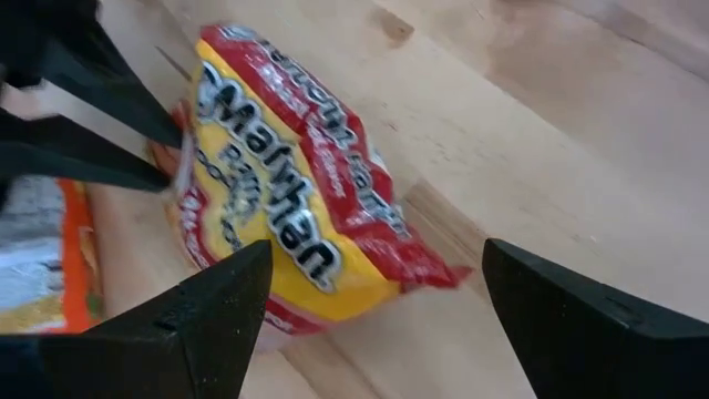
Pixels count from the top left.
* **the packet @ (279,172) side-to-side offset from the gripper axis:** left 3.5 centimeters
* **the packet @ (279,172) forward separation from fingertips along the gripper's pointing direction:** 1.8 centimeters
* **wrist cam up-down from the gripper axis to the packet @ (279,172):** up 2.3 centimeters
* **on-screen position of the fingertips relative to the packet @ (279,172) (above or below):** below
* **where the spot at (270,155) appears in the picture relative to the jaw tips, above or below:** above
